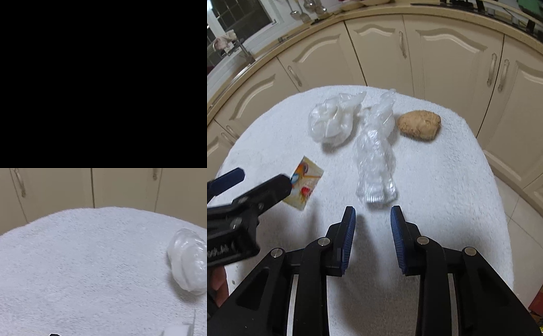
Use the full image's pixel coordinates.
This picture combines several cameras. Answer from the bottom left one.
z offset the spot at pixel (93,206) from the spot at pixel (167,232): 87.9 centimeters
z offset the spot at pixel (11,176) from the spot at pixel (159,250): 40.8 centimeters
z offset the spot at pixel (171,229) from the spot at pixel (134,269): 3.4 centimeters
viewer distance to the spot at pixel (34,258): 22.1 centimeters
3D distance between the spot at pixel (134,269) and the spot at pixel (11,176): 65.6 centimeters
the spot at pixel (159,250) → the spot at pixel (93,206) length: 94.5 centimeters
